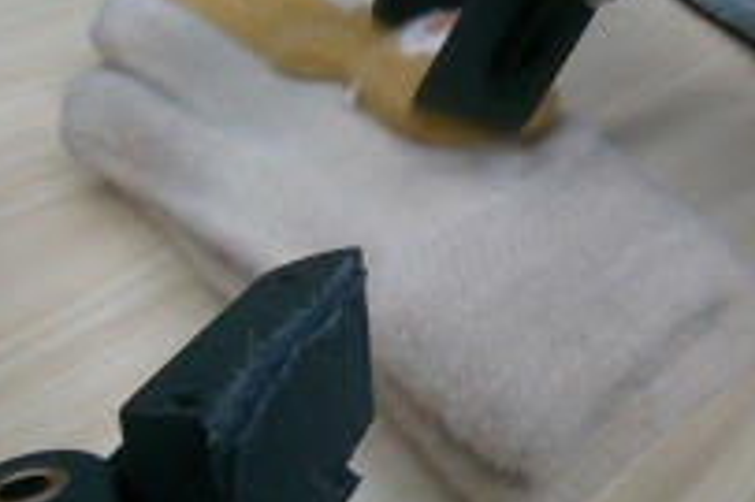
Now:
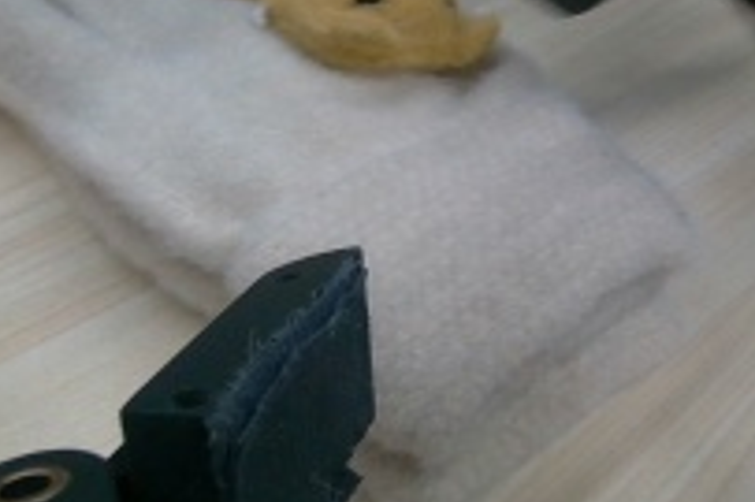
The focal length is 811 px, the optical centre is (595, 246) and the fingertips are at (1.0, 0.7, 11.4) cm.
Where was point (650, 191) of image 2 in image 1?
[706, 234]
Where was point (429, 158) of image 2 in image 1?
[512, 214]
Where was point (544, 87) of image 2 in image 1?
[602, 147]
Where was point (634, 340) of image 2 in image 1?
[699, 366]
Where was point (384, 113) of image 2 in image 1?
[469, 177]
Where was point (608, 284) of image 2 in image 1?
[679, 316]
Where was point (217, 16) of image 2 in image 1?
[312, 100]
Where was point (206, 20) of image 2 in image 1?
[303, 104]
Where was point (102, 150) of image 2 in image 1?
[231, 222]
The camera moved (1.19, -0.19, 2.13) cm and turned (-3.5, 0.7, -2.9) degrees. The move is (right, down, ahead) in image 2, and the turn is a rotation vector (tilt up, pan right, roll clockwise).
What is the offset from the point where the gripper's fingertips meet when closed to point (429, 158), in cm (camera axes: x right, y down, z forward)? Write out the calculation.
Same point in image 1: (512, 214)
Lens distortion: small
Without the rotation = (512, 214) rotated by (3.5, -0.7, 2.9) degrees = (505, 160)
Parallax in x = 505 − 429 = 76 px
Pixels from centre = 505 − 595 = -90 px
Depth = (focal length × move right − pixels from centre × move ahead) / parallax = (811 × 1.19 − (-90) × 2.13) / 76 = (965.09 − (-191.7)) / 76 = 1156.79 / 76 = 15.2 cm
Right of the camera = (x − centre x) × depth / focal length = (429 − 595) × 15.2 / 811 = -3.1 cm
Down from the camera = (y − centre y) × depth / focal length = (158 − 246) × 15.2 / 811 = -1.6 cm
Offset = (right, down, depth) − fingertips = (-3.1, -1.6, 15.2) − (1.0, 0.7, 11.4) = (-4.1, -2.3, 3.8) cm
Between the fingers? no
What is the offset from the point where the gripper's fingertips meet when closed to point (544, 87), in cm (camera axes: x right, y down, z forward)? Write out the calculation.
Same point in image 1: (602, 147)
Lens distortion: small
Without the rotation = (602, 147) rotated by (3.5, -0.7, 2.9) degrees = (598, 97)
Parallax in x = 598 − 544 = 54 px
Pixels from centre = 598 − 595 = 3 px
Depth = (focal length × move right − pixels from centre × move ahead) / parallax = (811 × 1.19 − 3 × 2.13) / 54 = (965.09 − 6.39) / 54 = 958.7 / 54 = 17.8 cm
Right of the camera = (x − centre x) × depth / focal length = (544 − 595) × 17.8 / 811 = -1.1 cm
Down from the camera = (y − centre y) × depth / focal length = (87 − 246) × 17.8 / 811 = -3.5 cm
Offset = (right, down, depth) − fingertips = (-1.1, -3.5, 17.8) − (1.0, 0.7, 11.4) = (-2.1, -4.2, 6.4) cm
Between the fingers? no
